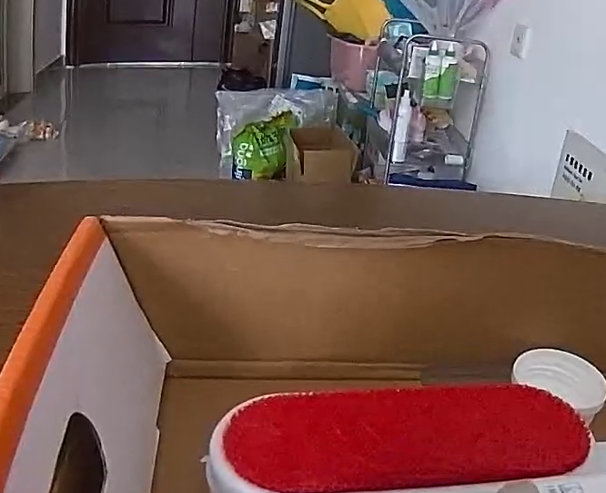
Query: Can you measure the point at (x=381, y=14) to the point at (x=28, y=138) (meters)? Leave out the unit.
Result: 1.67
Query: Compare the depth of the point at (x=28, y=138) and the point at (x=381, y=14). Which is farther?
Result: point at (x=28, y=138)
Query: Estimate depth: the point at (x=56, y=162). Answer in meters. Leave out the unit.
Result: 2.71
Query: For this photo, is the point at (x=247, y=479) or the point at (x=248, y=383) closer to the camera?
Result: point at (x=247, y=479)
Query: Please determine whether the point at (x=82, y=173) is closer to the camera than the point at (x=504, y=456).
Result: No
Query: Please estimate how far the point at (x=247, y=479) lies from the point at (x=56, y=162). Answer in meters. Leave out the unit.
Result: 2.76
